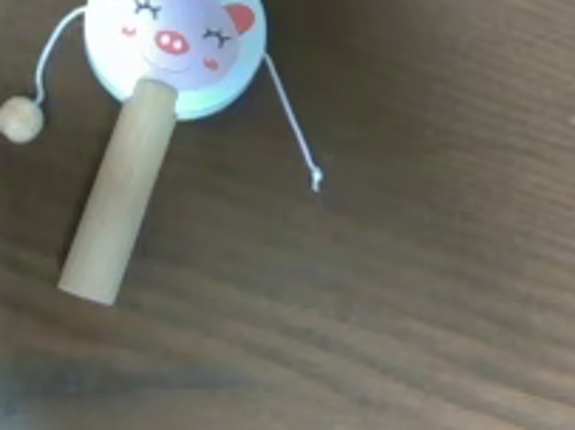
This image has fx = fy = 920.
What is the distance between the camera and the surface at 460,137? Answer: about 10.8 inches
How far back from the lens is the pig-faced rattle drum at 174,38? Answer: about 9.7 inches
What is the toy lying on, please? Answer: A brown wood-grain surface.
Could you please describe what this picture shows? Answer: A toy with a smiling pig face, a pale wooden handle and two side strings, one with a bead on its end, rests on a brown wood-grain surface.
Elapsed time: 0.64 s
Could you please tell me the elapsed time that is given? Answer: The elapsed time given is 0.64 s.
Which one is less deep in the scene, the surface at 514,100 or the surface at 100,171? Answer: the surface at 100,171
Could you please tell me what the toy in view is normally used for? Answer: It is normally twisted back and forth to make a rattling sound.
